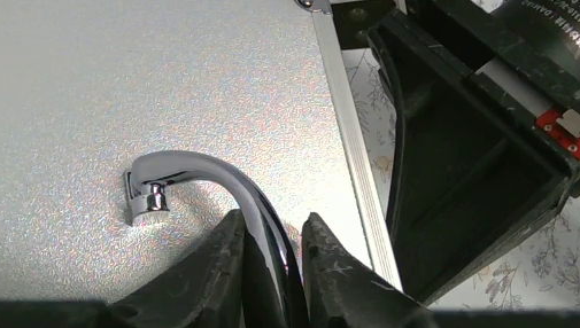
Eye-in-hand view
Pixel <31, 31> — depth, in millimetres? around 163mm
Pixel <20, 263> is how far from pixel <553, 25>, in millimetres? around 203mm
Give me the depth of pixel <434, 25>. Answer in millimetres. around 204mm
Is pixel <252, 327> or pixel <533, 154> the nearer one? pixel <252, 327>
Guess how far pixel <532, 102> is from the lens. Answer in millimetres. around 177mm
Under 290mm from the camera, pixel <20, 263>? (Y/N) Y
